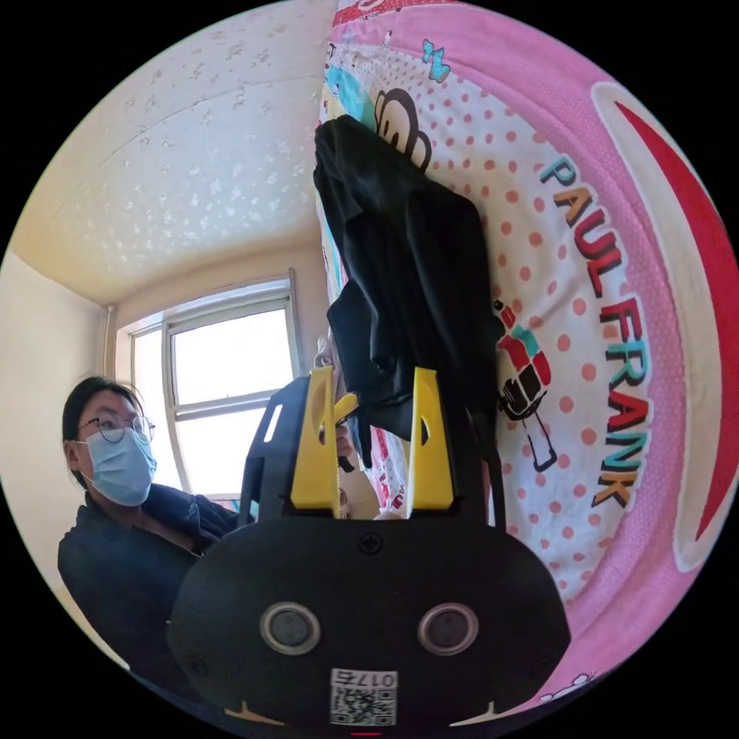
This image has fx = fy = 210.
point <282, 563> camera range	4 cm
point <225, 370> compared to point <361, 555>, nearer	point <361, 555>
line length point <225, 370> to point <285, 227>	122 cm
